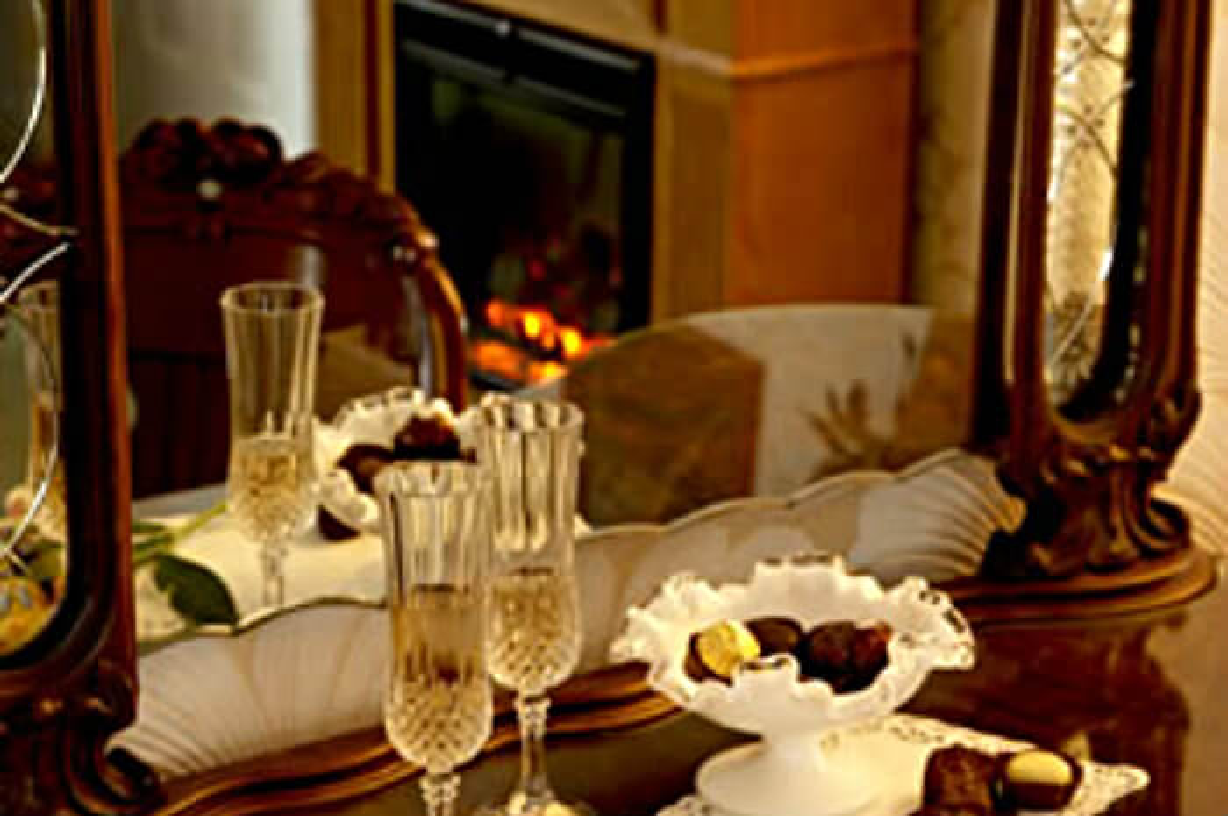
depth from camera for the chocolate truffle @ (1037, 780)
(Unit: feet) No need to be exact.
5ft
